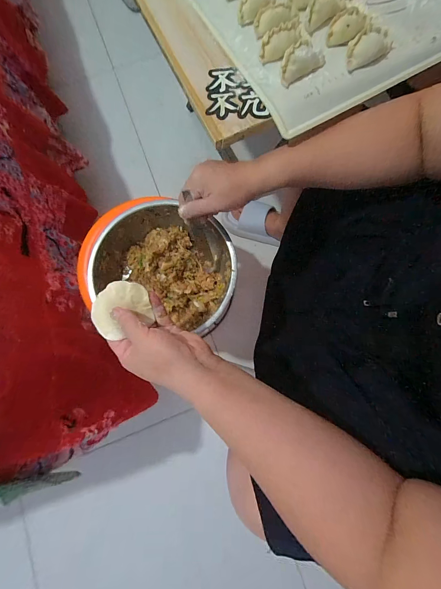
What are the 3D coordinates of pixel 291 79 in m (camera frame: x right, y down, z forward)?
(0.082, -0.251, 0.273)

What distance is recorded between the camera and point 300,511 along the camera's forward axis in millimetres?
237

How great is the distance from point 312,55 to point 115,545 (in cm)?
138.1

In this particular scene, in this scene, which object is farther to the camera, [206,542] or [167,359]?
[206,542]

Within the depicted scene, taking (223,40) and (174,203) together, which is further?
(174,203)

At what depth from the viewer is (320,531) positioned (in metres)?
0.231

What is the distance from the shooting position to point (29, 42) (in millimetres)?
746

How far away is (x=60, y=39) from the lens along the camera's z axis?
0.985 meters

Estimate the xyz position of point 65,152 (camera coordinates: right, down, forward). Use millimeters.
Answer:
(-425, -398, 680)

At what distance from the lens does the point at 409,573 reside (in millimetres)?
205

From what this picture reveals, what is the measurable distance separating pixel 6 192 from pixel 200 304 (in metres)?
0.402

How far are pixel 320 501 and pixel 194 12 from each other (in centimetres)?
53.5

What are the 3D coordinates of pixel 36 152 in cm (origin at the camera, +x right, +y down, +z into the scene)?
(-43.2, -34.0, 58.2)

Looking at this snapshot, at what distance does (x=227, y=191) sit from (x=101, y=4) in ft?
3.847

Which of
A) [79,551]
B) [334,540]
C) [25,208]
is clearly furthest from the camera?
[79,551]

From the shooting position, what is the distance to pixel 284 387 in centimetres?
46.6

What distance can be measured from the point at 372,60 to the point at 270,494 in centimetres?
46.3

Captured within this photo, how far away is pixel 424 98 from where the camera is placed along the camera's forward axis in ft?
0.820

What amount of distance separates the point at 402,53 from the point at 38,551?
1430 millimetres

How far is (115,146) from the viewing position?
115.7 centimetres

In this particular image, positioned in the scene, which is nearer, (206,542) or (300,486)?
(300,486)

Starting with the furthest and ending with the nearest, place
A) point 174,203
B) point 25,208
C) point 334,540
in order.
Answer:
point 25,208 > point 174,203 > point 334,540

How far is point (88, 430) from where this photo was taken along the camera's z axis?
1.415 ft
